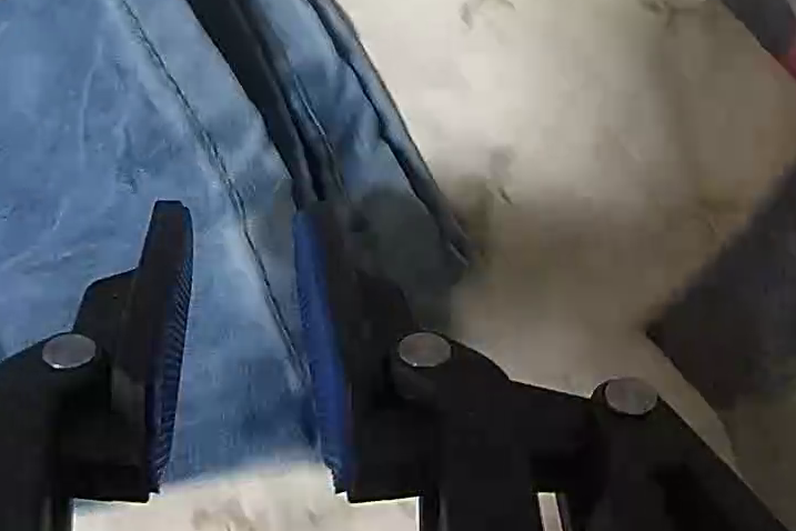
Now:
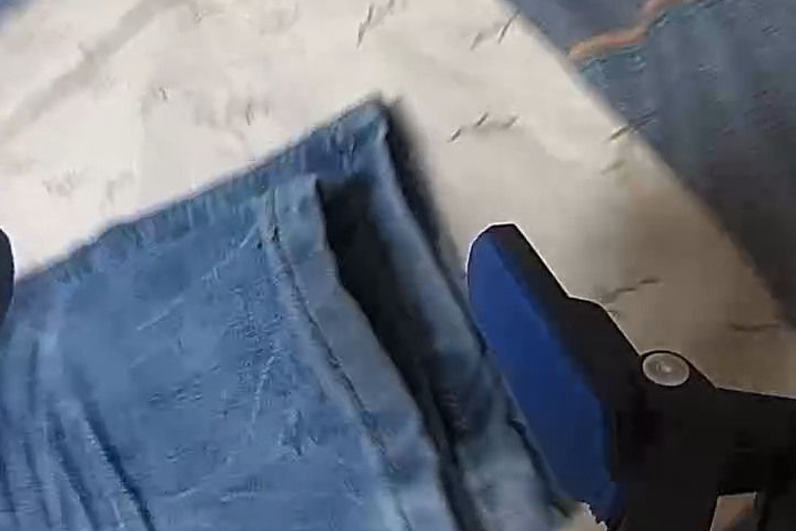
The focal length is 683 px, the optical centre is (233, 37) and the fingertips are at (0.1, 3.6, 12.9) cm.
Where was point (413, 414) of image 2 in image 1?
[255, 123]
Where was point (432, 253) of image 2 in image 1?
out of view
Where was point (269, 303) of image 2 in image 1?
[89, 4]
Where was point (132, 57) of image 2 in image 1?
out of view
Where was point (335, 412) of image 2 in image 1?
[167, 128]
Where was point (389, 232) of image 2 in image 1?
out of view
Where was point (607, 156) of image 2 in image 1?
out of view
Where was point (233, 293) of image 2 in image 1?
[55, 5]
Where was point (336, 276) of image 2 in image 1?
out of view
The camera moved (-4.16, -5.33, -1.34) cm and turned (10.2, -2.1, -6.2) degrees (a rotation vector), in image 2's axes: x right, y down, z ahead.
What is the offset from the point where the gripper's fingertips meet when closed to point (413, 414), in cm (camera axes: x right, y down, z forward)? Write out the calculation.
Match in image 1: (255, 123)
Lens distortion: too large to triangulate
Depth ≈ 16.6 cm
Right of the camera ≈ 5.1 cm
Down from the camera ≈ 10.6 cm
From the fingertips = (right, down, depth) − fingertips = (5.1, 10.6, 16.6) − (0.1, 3.6, 12.9) = (5.0, 7.0, 3.7) cm
Between the fingers? no
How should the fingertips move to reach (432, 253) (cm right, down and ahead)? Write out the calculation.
Match in image 1: out of view, so can't triangulate
Depth ≈ 20.3 cm
Right of the camera ≈ 6.3 cm
Down from the camera ≈ 6.9 cm
From the fingertips = (right, down, depth) − fingertips = (6.3, 6.9, 20.3) − (0.1, 3.6, 12.9) = (6.2, 3.3, 7.4) cm
Between the fingers? no
